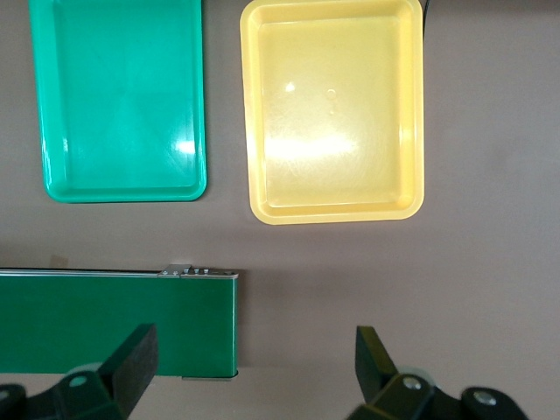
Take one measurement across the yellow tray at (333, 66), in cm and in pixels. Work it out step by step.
Actual size ≈ 26.3 cm
Opposite edges: (246, 112), (421, 111)
Size in pixels = sqrt((421 - 246)^2 + (112 - 111)^2) = 175 px
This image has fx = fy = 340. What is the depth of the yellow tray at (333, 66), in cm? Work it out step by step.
Depth = focal length * actual size / size in pixels = 340 * 26.3 / 175 = 51.1 cm
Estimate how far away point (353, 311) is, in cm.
55.5
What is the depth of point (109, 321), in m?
0.492
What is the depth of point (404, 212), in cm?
51.8
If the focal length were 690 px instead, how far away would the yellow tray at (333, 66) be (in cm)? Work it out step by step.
Depth = focal length * actual size / size in pixels = 690 * 26.3 / 175 = 103.7 cm
